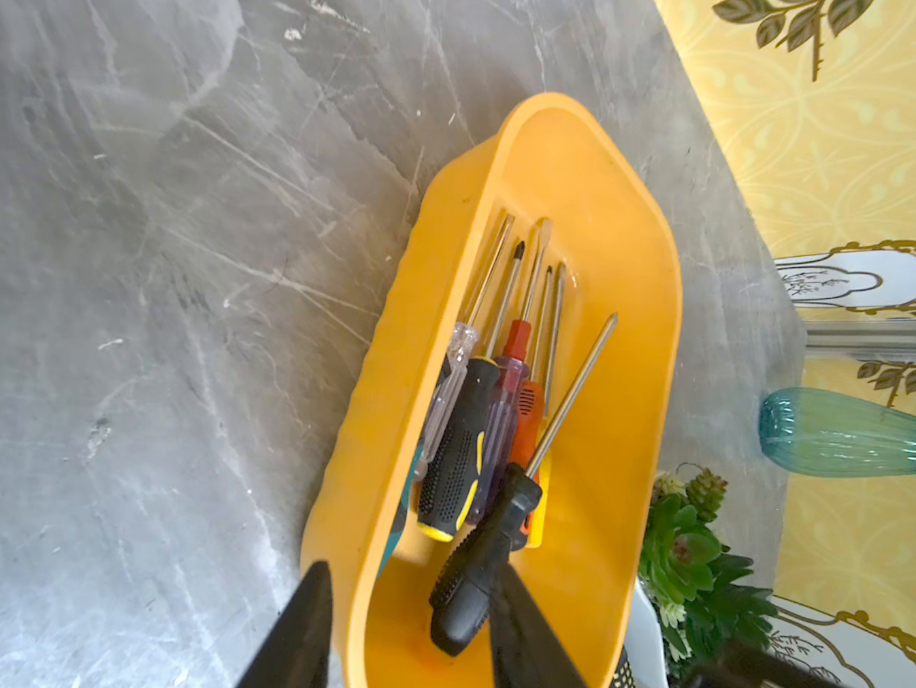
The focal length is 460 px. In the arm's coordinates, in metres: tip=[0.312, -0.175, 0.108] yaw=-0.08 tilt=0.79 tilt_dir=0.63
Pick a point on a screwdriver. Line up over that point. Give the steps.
Screwdriver: pixel (462, 592)
Going straight down, the gripper lands at: (242, 473)
Gap right in the image: about 0.095 m
Gap up in the image: about -0.064 m
Image right, in the arm's axes = (cos(yaw), sin(yaw)) = (cos(-0.08), sin(-0.08)) = (0.997, -0.080)
Image up, in the arm's axes = (-sin(yaw), cos(yaw)) = (0.080, 0.997)
Move = gap right * image right + gap up * image up = 0.095 * (0.997, -0.080) + (-0.064) * (0.080, 0.997) = (0.090, -0.071) m
New position = tip + move = (0.312, -0.175) + (0.090, -0.071) = (0.402, -0.246) m
Length of the move = sqrt(0.090^2 + (-0.071)^2) = 0.115 m
Lined up to begin with (within 0.02 m)? 0.115 >= 0.02, so no
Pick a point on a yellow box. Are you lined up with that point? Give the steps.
Yellow box: pixel (552, 169)
Going straight down, the gripper lands at: (242, 473)
Gap right in the image: about 0.153 m
Gap up in the image: about 0.133 m
Image right, in the arm's axes = (cos(yaw), sin(yaw)) = (cos(-0.08), sin(-0.08)) = (0.997, -0.080)
Image up, in the arm's axes = (-sin(yaw), cos(yaw)) = (0.080, 0.997)
Move = gap right * image right + gap up * image up = 0.153 * (0.997, -0.080) + 0.133 * (0.080, 0.997) = (0.163, 0.120) m
New position = tip + move = (0.312, -0.175) + (0.163, 0.120) = (0.475, -0.055) m
Length of the move = sqrt(0.163^2 + 0.120^2) = 0.202 m
Lined up (within 0.02 m)? 0.202 >= 0.02, so no
